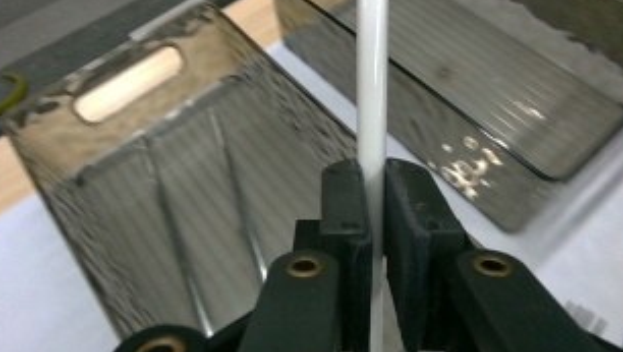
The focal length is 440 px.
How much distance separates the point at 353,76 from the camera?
32.2 centimetres

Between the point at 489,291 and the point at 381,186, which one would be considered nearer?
the point at 489,291

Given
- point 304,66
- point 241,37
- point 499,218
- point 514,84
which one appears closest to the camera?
point 499,218

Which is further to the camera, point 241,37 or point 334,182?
point 241,37

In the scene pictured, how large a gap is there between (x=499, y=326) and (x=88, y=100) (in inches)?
12.60

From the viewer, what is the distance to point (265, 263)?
29.1 cm

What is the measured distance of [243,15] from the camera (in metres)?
0.45

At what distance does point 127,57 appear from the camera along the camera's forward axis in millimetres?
307

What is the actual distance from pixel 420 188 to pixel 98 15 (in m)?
1.70

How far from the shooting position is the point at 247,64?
329 mm

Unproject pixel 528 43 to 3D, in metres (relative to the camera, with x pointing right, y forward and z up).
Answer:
(0.183, 0.359, 0.112)

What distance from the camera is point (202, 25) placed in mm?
324

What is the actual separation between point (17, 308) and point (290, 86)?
0.23 metres

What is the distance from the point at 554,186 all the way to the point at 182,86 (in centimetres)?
27.5

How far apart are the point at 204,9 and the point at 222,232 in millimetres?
158

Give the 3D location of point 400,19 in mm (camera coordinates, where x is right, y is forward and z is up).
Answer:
(80, 393, 142)

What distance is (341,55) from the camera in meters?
0.32

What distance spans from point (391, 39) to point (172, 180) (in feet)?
0.71

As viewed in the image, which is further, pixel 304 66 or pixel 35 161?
pixel 304 66

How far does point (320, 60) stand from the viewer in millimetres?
350

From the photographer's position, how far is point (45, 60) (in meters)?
1.43

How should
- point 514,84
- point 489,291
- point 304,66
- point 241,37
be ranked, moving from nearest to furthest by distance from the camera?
point 489,291
point 241,37
point 514,84
point 304,66

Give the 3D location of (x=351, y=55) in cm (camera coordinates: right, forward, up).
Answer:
(2.8, 30.5, 8.4)
